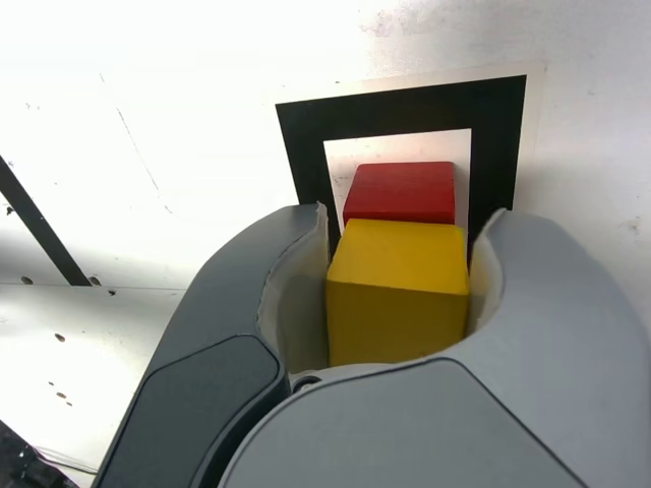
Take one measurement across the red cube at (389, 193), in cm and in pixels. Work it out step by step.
Real span ≈ 4.0 cm
Endpoints: (348, 193), (455, 193)
Span in pixels = 455 − 348 = 107 px
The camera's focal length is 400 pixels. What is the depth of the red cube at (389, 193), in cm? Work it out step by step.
Distance = focal length × real span / span in pixels = 400 × 4.0 / 107 = 15.0 cm
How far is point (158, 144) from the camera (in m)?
0.195
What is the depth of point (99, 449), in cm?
48.8
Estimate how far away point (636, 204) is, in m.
0.160
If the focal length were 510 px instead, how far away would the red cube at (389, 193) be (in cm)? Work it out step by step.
Distance = focal length × real span / span in pixels = 510 × 4.0 / 107 = 19.1 cm
